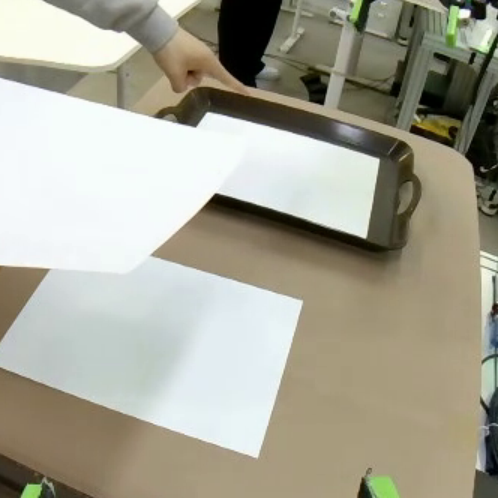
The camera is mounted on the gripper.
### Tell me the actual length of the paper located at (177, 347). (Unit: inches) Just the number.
11.5

